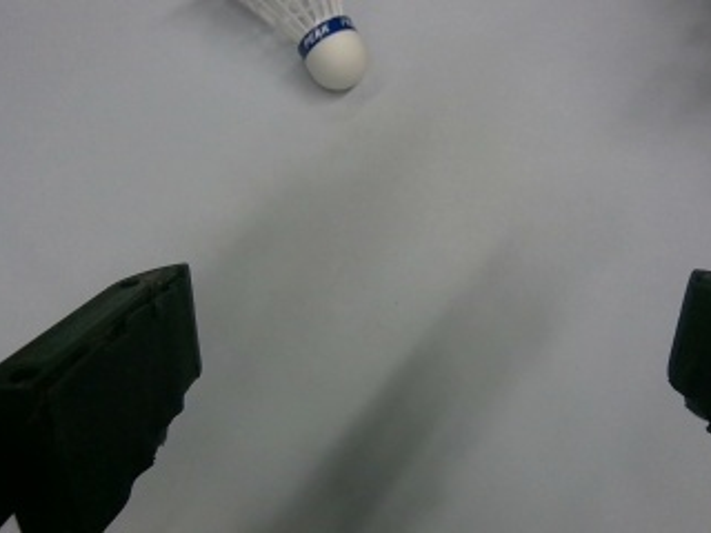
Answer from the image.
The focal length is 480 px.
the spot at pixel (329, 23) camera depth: 7.6 in
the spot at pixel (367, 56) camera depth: 8.7 in
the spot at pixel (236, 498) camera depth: 6.4 in
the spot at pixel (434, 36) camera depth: 8.9 in
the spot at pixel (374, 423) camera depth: 6.7 in
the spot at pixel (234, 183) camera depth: 7.8 in
